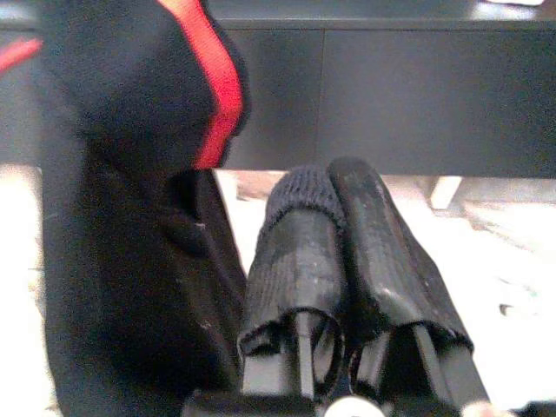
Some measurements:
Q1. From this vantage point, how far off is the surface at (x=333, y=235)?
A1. About 6.2 centimeters.

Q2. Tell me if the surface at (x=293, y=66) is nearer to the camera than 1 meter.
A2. Yes

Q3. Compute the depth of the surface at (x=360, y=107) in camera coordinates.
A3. About 65.5 centimeters.

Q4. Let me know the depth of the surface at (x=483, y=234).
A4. About 94.0 centimeters from the camera.

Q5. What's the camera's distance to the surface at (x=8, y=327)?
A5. About 80.5 centimeters.

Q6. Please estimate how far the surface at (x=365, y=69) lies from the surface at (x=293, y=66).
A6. ~12.4 centimeters

